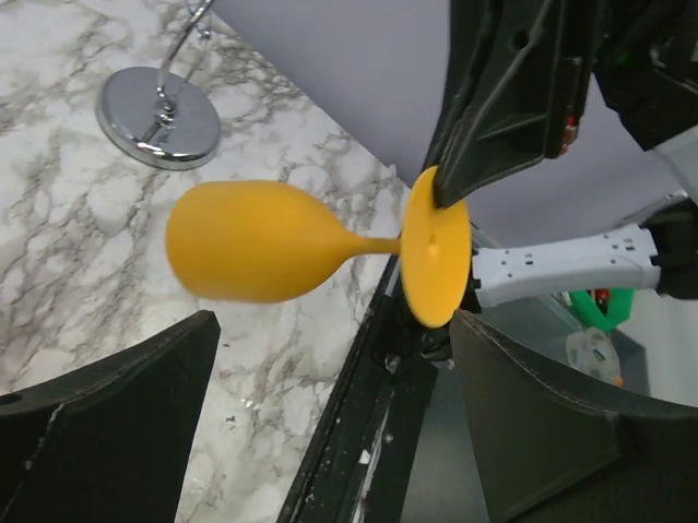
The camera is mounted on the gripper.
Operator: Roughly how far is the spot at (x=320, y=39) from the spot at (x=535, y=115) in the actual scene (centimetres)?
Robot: 59.6 centimetres or so.
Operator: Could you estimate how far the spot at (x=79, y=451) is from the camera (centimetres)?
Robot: 7.5 centimetres.
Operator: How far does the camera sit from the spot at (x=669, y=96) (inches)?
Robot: It's 10.7 inches away.
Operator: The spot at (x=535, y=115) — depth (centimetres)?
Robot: About 21.9 centimetres.
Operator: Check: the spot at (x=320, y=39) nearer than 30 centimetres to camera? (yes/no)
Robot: No.
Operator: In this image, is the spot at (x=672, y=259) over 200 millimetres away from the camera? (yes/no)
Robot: Yes.
